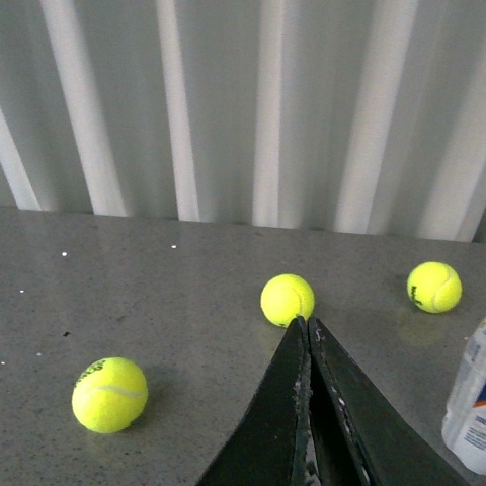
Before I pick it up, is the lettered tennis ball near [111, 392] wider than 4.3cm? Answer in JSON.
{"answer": true}

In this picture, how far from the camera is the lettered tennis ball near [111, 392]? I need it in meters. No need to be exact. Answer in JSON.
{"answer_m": 0.36}

